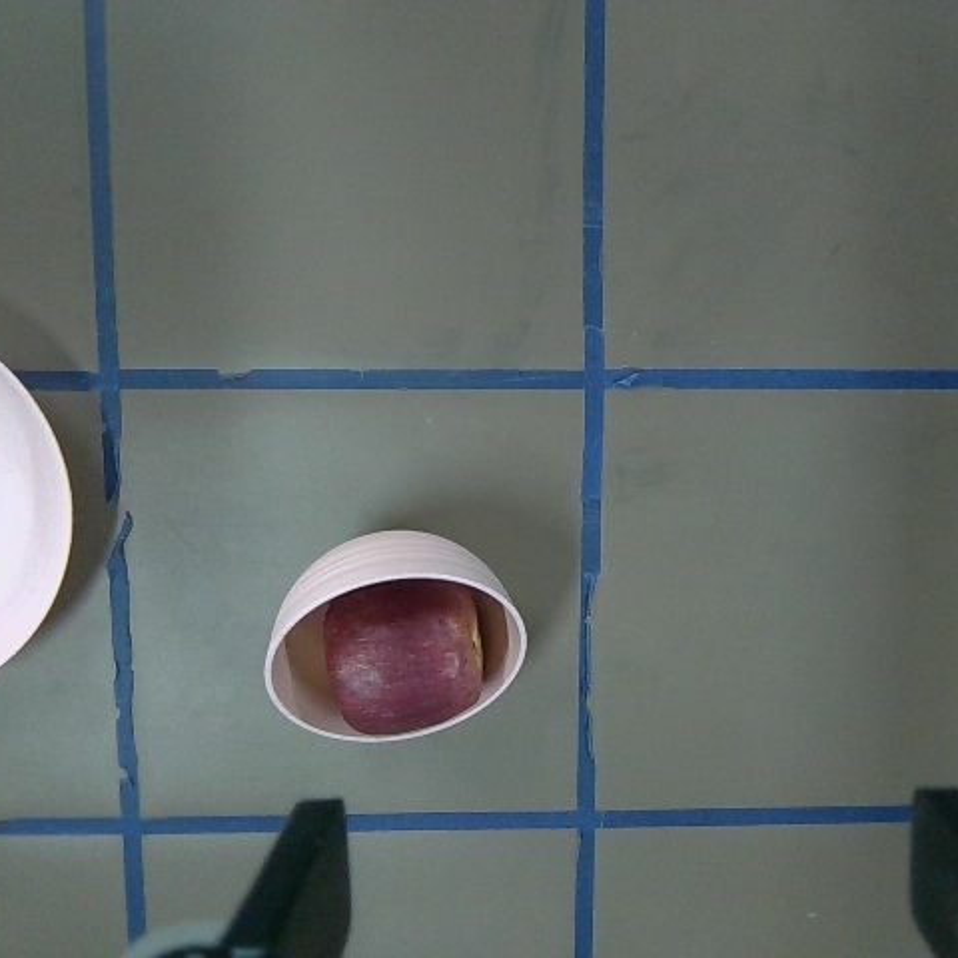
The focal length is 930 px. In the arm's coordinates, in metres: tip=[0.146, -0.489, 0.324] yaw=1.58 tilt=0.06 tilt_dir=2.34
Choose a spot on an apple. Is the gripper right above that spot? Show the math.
Apple: at (402, 639)
Spot straight below the gripper: (554, 555)
Error right in the picture ≈ -0.072 m
Error up in the picture ≈ -0.027 m
Picture right, in the arm's axes = (cos(yaw), sin(yaw)) = (cos(1.58), sin(1.58)) = (-0.009, 1.000)
Picture up, in the arm's axes = (-sin(yaw), cos(yaw)) = (-1.000, -0.009)
Move = error right × picture right + error up × picture up = -0.072 × (-0.009, 1.000) + (-0.027) × (-1.000, -0.009) = (0.028, -0.072) m
Goal = tip + move = (0.146, -0.489) + (0.028, -0.072) = (0.174, -0.561) m
Length of the move = √(0.028² + (-0.072)²) = 0.077 m
Lined up (within 0.02 m)? 0.077 ≥ 0.02, so no
